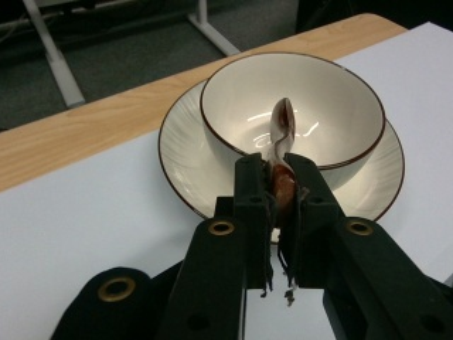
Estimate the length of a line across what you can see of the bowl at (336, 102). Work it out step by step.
Actual size: about 11.1 cm
Edge pixels: (200, 98), (382, 134)
Size in the image = sqrt((382 - 200)^2 + (134 - 98)^2) = 186 px
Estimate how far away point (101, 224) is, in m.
0.21
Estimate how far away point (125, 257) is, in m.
0.20
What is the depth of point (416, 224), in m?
0.22
